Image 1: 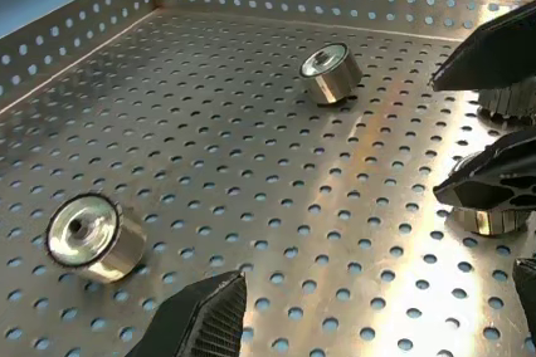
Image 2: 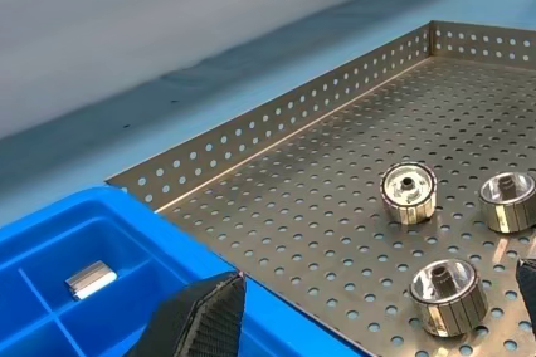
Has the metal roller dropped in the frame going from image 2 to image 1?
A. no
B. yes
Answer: A
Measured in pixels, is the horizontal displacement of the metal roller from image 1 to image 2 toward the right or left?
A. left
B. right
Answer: B
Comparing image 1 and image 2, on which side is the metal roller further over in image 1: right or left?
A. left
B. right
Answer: A
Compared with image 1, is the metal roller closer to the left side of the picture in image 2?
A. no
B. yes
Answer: A
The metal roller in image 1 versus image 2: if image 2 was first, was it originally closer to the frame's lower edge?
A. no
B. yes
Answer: B
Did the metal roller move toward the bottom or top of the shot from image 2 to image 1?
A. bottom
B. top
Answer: B
